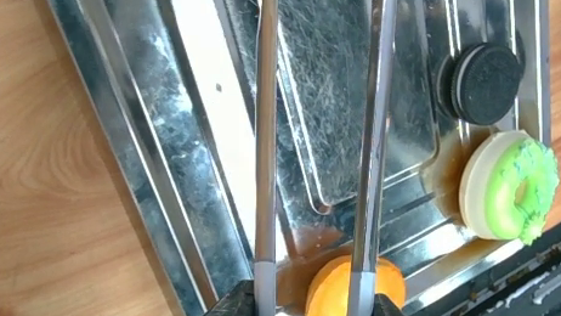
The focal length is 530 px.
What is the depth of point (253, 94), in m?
0.247
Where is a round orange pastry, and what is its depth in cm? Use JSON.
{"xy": [330, 283], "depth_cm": 27.1}
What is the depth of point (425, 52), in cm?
28.5
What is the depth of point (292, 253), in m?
0.284
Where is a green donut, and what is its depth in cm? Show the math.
Location: (527, 163)
Edges: (505, 238), (536, 141)
Apparent size = sqrt((536 - 505)**2 + (238 - 141)**2) = 102 px
Actual size ~ 6.0 cm
Distance = focal length * actual size / apparent size = 530 * 6.0 / 102 = 31.2 cm
